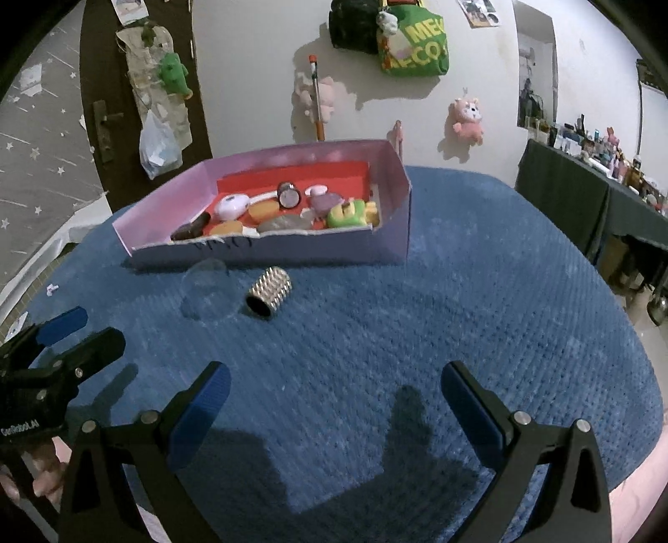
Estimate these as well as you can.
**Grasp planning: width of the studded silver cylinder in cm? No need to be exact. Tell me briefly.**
Around 2 cm across.

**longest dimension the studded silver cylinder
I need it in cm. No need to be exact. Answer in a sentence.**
I'd guess 4 cm.

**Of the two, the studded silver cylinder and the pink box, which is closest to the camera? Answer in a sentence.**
The studded silver cylinder is nearer.

